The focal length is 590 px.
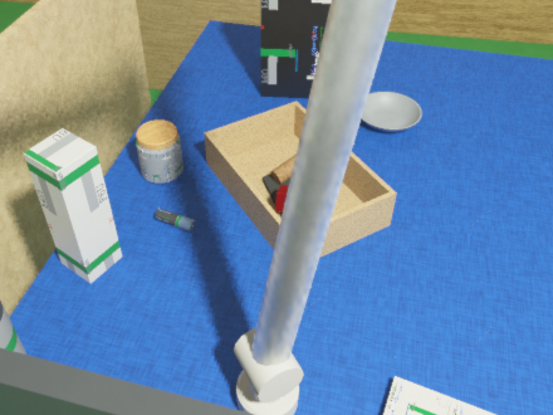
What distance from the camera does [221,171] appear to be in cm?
105.8

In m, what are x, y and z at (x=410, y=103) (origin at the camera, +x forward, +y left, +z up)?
(1.231, -0.278, 0.216)

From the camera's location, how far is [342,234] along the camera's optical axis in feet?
3.129

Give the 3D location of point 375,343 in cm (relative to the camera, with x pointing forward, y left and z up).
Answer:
(85.2, -13.9, -19.2)

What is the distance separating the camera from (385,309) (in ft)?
2.929

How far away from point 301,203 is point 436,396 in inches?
15.40

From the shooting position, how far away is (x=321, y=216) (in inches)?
21.44

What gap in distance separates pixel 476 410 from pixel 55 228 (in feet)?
2.061

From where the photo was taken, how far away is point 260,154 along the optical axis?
3.734 ft

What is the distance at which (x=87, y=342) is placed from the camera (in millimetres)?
840

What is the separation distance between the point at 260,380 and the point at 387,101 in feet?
2.455

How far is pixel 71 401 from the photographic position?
1.083ft

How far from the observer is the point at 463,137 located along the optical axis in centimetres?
118.9

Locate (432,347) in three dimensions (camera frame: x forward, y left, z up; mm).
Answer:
(850, -219, -196)

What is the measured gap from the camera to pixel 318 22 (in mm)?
1149
